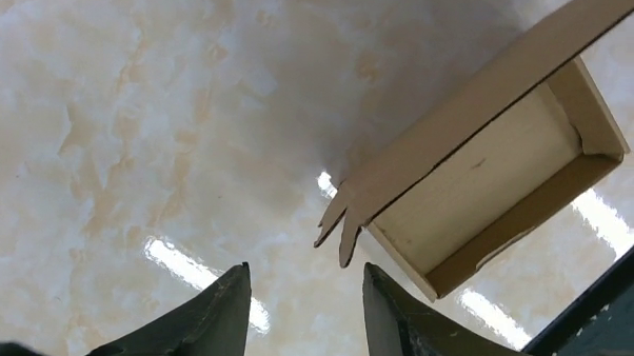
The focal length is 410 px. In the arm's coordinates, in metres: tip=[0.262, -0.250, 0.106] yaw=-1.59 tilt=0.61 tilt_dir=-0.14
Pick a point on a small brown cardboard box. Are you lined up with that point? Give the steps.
Small brown cardboard box: pixel (527, 135)
Going straight down, the gripper lands at: (293, 214)
Error right in the picture ~ 0.134 m
Error up in the picture ~ 0.044 m
Picture right, in the arm's axes = (cos(yaw), sin(yaw)) = (cos(-1.59), sin(-1.59)) = (-0.019, -1.000)
Picture up, in the arm's axes = (-sin(yaw), cos(yaw)) = (1.000, -0.019)
Move = error right * picture right + error up * picture up = 0.134 * (-0.019, -1.000) + 0.044 * (1.000, -0.019) = (0.041, -0.135) m
Target = tip + move = (0.262, -0.250) + (0.041, -0.135) = (0.303, -0.385) m
Distance to move = sqrt(0.041**2 + (-0.135)**2) = 0.141 m
Lined up (within 0.02 m)? 0.141 >= 0.02, so no
